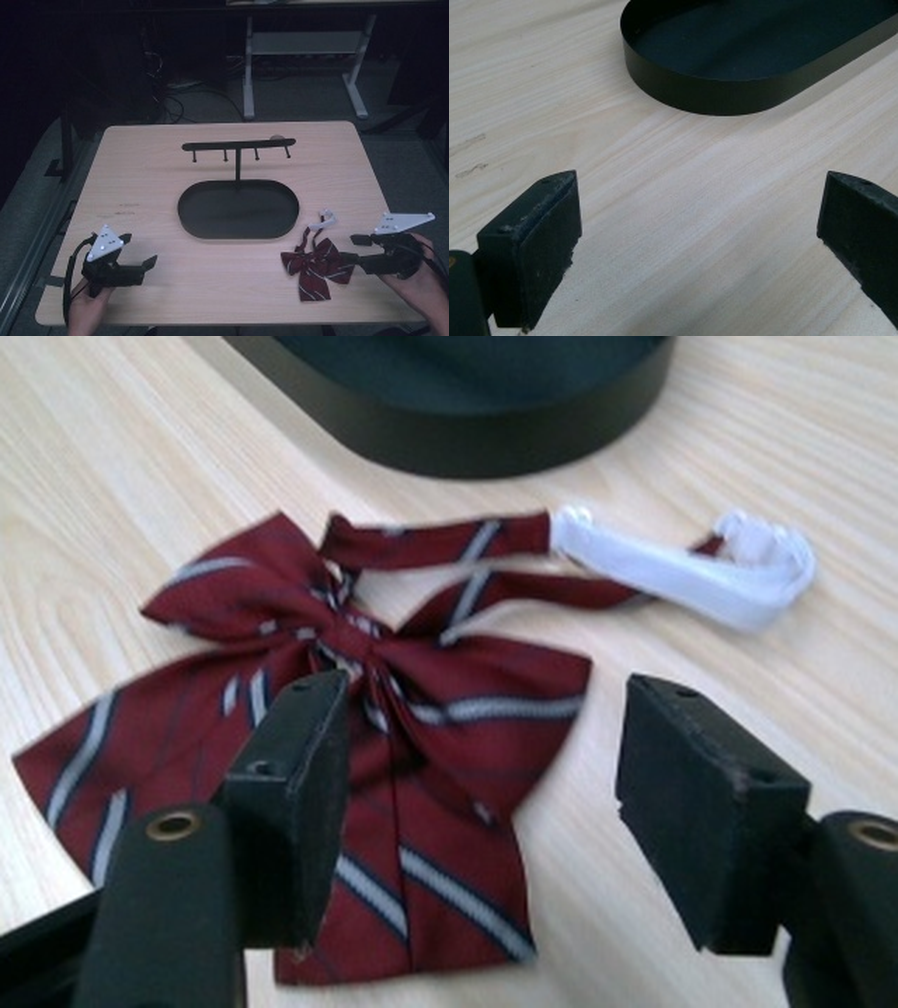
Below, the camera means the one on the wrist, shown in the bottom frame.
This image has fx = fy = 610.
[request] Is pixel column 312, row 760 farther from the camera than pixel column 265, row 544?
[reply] No.
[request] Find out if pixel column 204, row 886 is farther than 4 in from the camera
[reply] No.
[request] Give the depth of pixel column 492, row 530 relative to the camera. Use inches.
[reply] About 7.6 in.
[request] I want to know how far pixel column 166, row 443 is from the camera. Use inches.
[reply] About 9.4 in.
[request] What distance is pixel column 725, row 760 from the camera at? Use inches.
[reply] About 3.0 in.
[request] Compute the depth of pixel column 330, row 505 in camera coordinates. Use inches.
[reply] About 8.6 in.
